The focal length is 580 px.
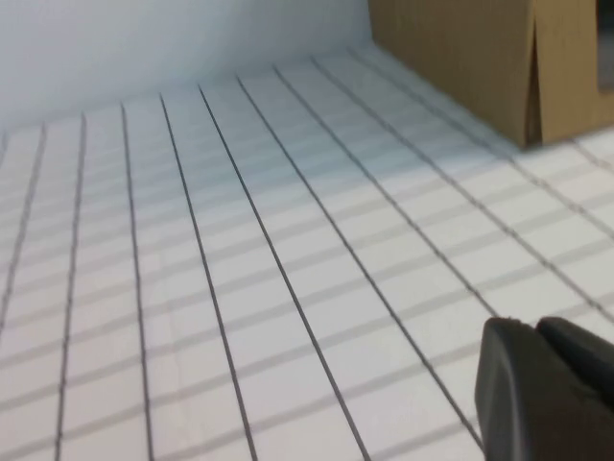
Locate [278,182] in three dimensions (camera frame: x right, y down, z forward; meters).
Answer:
(-0.018, -0.045, 0.474)

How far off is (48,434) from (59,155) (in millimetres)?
372

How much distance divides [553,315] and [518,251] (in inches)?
2.21

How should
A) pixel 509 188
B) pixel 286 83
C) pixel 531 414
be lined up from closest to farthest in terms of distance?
pixel 531 414 → pixel 509 188 → pixel 286 83

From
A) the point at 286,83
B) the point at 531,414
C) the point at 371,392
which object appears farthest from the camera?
the point at 286,83

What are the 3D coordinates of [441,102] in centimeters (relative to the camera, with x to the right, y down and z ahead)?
(12.9, -12.5, 53.5)

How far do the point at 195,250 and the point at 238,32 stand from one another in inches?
14.12

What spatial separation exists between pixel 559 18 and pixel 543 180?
4.19 inches

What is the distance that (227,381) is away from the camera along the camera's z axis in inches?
12.20

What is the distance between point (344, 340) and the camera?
318 mm

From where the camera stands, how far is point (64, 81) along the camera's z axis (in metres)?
0.670

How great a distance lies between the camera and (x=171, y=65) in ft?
2.240

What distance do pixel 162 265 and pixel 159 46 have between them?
1.176ft

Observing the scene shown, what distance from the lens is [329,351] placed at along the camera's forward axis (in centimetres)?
31.4

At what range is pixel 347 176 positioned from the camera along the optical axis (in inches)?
18.16

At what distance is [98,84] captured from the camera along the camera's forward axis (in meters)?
0.679

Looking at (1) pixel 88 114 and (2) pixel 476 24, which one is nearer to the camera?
(2) pixel 476 24

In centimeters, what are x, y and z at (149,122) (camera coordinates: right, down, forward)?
(-16.4, -12.5, 63.1)

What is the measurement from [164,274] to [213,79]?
0.369 m

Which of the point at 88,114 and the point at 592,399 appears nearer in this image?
the point at 592,399

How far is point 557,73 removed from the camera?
0.407 meters

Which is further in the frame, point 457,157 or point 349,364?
point 457,157

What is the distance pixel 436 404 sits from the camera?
27.5 centimetres
